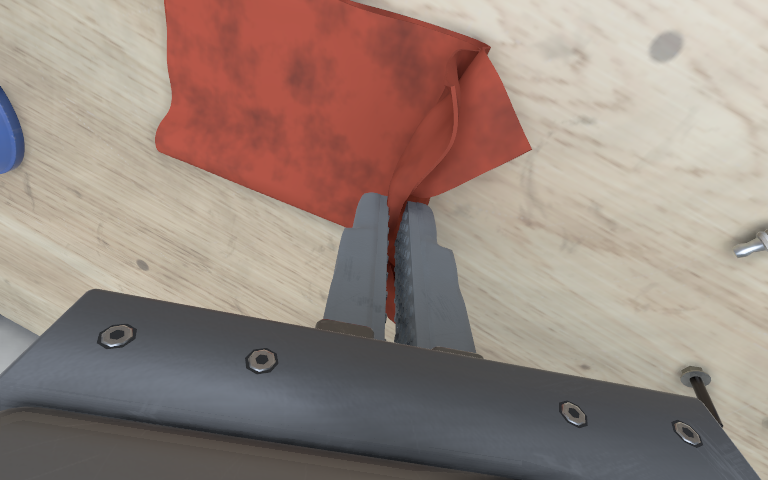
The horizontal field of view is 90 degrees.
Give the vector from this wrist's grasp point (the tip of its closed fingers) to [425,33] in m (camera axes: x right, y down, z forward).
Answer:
(0.015, -0.084, 0.020)

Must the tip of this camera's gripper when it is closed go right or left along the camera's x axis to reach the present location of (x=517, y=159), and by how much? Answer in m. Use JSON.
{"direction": "right", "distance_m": 0.064}

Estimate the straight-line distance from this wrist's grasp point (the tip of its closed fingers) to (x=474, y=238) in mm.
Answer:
88

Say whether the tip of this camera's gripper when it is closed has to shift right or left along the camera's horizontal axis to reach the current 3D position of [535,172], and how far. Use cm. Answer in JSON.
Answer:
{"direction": "right", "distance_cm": 7.3}

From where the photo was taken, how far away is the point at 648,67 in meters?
0.16

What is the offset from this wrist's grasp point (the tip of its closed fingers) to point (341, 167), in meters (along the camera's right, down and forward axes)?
(-0.028, -0.034, 0.069)

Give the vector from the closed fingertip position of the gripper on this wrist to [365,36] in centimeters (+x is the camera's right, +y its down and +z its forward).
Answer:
(-1.2, -8.6, 2.6)

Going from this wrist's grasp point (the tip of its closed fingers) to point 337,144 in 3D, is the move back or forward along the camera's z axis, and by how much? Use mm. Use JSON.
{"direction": "forward", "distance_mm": 64}

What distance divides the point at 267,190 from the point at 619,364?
24.3 centimetres

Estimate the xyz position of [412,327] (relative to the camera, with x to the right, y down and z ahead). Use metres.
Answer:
(0.007, 0.021, 0.094)

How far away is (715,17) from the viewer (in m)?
0.14

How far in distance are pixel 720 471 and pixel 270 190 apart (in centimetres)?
21.7

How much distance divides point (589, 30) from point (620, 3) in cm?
1.3

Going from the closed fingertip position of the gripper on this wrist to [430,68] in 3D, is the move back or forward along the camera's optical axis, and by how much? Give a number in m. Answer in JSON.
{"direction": "forward", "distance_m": 0.027}

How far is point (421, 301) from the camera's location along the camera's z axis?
99mm

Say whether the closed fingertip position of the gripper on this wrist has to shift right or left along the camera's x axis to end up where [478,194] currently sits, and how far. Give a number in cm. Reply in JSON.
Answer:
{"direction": "right", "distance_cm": 4.8}

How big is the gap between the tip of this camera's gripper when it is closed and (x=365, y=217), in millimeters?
26

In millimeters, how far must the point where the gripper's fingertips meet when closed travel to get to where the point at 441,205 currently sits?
75

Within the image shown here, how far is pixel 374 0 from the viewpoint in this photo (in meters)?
0.17

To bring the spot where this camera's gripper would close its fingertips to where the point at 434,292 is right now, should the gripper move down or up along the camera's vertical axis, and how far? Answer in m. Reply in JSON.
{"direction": "down", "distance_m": 0.022}
